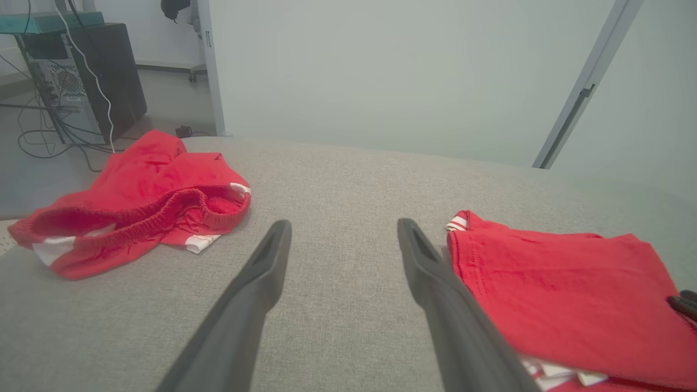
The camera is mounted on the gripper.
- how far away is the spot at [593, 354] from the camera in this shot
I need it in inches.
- Depth: 7.1 in.
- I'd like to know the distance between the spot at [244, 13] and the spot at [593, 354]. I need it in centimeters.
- That's roughly 85.9 cm.
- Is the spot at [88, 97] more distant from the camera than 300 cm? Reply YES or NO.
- NO.
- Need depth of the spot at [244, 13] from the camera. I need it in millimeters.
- Around 642 mm.
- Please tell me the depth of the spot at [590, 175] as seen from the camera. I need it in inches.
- Looks like 34.4 in.
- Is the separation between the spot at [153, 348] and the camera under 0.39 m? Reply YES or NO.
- YES.
